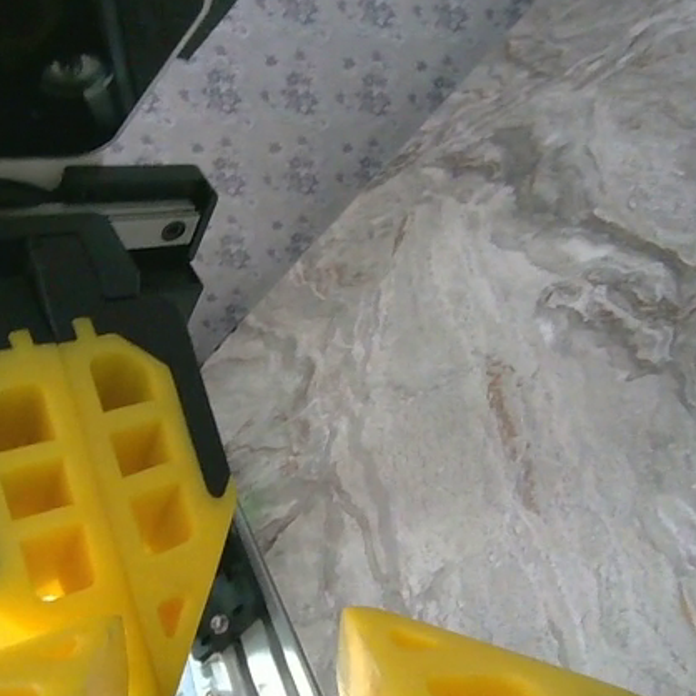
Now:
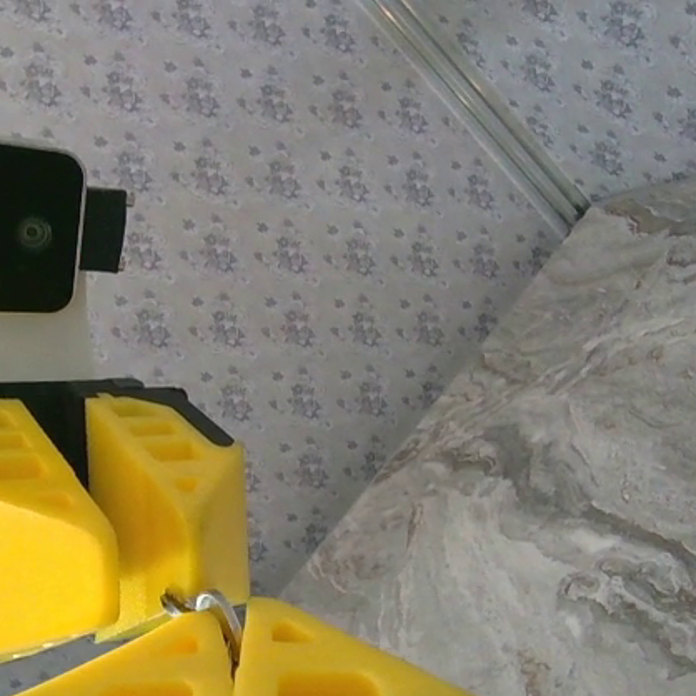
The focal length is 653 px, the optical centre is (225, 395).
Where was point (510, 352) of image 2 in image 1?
[541, 38]
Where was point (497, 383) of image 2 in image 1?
[518, 77]
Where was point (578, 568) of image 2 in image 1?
[564, 277]
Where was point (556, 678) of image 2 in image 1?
[519, 379]
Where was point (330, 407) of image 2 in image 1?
[328, 102]
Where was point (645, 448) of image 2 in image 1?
[667, 152]
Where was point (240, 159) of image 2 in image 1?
out of view
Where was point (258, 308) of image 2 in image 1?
out of view
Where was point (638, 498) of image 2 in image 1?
[645, 206]
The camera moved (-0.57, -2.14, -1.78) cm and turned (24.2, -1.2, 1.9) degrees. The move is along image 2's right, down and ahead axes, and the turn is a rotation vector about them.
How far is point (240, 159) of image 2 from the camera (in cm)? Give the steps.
In image 1: out of view, so can't triangulate
Depth by eye ≈ 74.6 cm
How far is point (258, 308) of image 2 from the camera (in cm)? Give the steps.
In image 1: out of view, so can't triangulate
Depth by eye ≈ 76.5 cm
